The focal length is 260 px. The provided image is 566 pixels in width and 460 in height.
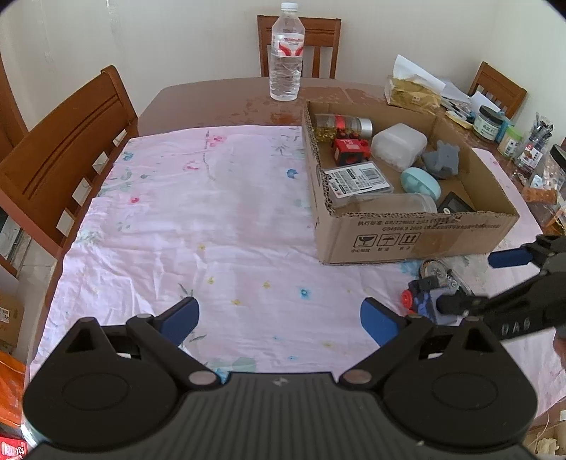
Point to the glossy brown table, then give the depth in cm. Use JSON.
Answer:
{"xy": [219, 99], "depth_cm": 51.8}

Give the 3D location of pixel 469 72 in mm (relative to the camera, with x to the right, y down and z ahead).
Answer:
(1161, -1016, 1059)

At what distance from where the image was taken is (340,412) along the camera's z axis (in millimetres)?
47

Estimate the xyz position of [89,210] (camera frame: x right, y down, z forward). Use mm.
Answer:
(-273, -39, 305)

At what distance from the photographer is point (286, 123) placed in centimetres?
44.7

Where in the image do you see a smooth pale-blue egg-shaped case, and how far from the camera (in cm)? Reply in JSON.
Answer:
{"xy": [421, 180], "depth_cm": 29.7}

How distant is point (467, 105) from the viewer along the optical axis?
1.901 ft

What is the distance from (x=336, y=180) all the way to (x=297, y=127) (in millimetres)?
180

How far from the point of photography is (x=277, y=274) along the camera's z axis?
26.0 cm

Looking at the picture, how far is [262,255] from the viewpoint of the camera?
27.2cm

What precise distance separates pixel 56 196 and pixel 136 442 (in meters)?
0.47

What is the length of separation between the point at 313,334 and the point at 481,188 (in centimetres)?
30.4

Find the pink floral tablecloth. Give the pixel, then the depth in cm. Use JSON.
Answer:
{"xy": [198, 219], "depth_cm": 29.7}

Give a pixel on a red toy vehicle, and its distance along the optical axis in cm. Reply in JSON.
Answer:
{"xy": [352, 150], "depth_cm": 32.6}

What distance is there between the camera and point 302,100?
0.52m

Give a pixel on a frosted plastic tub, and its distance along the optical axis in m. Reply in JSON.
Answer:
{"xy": [399, 145], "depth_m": 0.326}

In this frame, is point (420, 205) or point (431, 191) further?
point (431, 191)

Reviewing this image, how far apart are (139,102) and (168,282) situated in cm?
138.8

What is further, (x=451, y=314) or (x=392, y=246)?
(x=392, y=246)

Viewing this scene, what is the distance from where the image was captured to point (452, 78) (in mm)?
1120

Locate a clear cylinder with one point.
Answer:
(396,203)

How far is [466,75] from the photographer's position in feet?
3.54

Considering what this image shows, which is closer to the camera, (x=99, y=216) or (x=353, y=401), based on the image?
(x=353, y=401)
